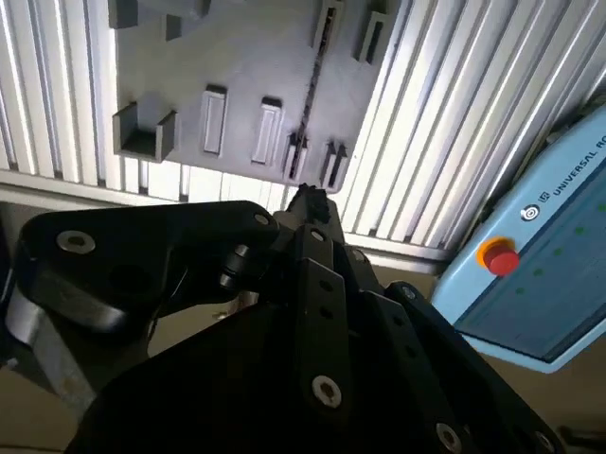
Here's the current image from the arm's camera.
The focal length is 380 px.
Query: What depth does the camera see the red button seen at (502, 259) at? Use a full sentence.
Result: In camera coordinates, the red button seen at (502, 259) has a depth of 34.7 cm.
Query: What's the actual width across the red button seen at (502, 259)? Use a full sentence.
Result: To fit around the red button seen at (502, 259), the fingers should spread 2.7 cm.
